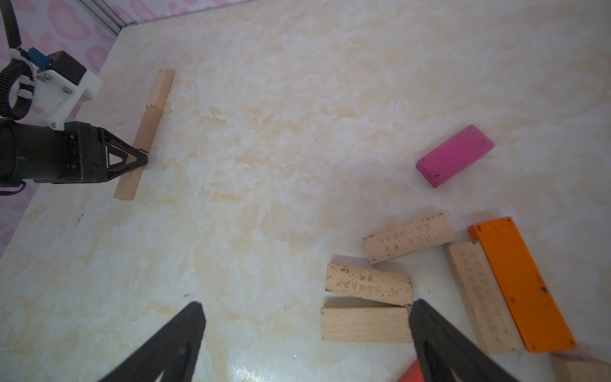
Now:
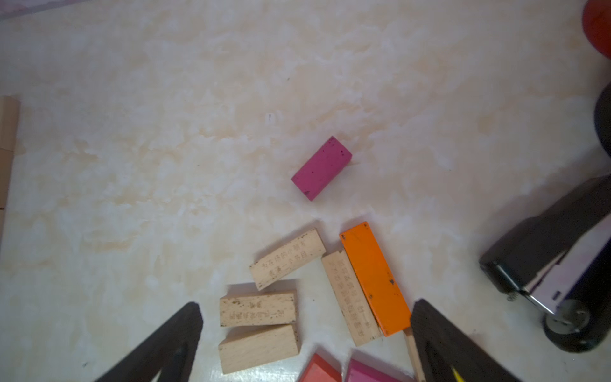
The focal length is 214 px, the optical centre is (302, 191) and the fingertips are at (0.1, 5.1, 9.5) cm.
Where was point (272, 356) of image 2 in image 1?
[380, 335]
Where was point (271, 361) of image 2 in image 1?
[379, 342]
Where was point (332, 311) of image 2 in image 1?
[452, 308]
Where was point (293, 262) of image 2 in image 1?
[414, 243]
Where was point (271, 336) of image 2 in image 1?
[380, 314]
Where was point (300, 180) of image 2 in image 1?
[429, 163]
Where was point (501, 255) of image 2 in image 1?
out of view
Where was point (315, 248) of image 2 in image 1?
[442, 233]
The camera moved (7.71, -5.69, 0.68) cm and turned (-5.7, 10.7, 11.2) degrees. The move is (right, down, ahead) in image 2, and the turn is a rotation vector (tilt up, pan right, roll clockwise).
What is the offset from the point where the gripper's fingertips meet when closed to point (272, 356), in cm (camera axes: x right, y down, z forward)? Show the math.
Same point in image 1: (380, 335)
Lens distortion: small
With the camera's turn undone = (380, 335) rotated by (5.7, -10.7, -11.2) degrees = (356, 287)
Shift in x = 356 − 272 = 84 px
Pixels from centre = 356 − 302 = 54 px
Depth = (focal length × move right − pixels from centre × move ahead) ÷ shift = (214 × 7.71 − 54 × 0.68) ÷ 84 = (1649.94 − 36.72) ÷ 84 = 1613.22 ÷ 84 = 19.2 cm
Right of the camera ≈ -2.8 cm
Down from the camera ≈ 13.8 cm
From the fingertips = (right, down, depth) − fingertips = (-2.8, 13.8, 19.2) − (0.1, 5.1, 9.5) = (-2.9, 8.7, 9.7) cm
Between the fingers? no
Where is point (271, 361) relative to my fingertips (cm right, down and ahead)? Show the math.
Same point in image 1: (379, 342)
Lens distortion: small
With the camera's turn undone = (379, 342) rotated by (5.7, -10.7, -11.2) degrees = (356, 293)
Shift in x = 356 − 271 = 85 px
Pixels from centre = 356 − 302 = 54 px
Depth = (focal length × move right − pixels from centre × move ahead) ÷ shift = (214 × 7.71 − 54 × 0.68) ÷ 85 = (1649.94 − 36.72) ÷ 85 = 1613.22 ÷ 85 = 19.0 cm
Right of the camera ≈ -2.7 cm
Down from the camera ≈ 14.1 cm
From the fingertips = (right, down, depth) − fingertips = (-2.7, 14.1, 19.0) − (0.1, 5.1, 9.5) = (-2.8, 9.0, 9.5) cm
Between the fingers? no
